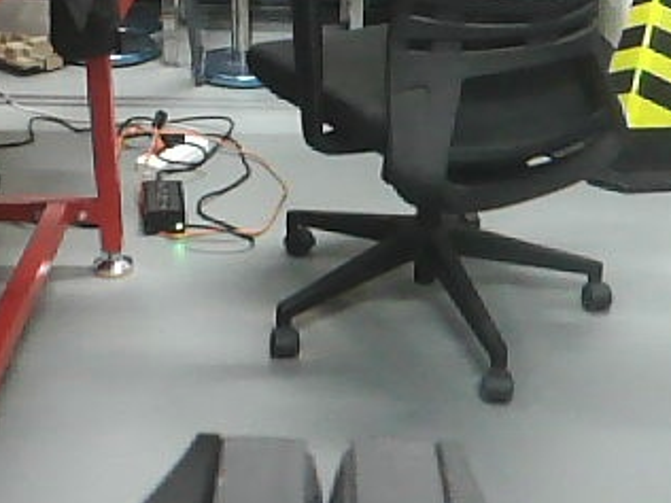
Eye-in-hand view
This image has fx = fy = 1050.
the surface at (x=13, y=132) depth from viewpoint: 2.657 m
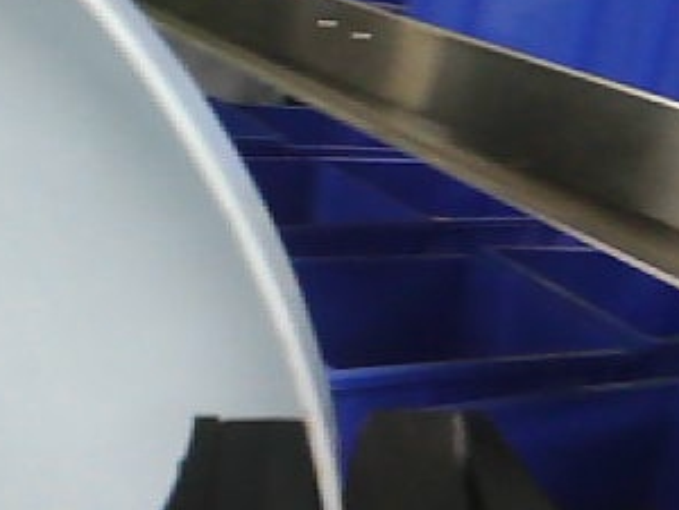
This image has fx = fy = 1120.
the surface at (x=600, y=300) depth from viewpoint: 1.908 m
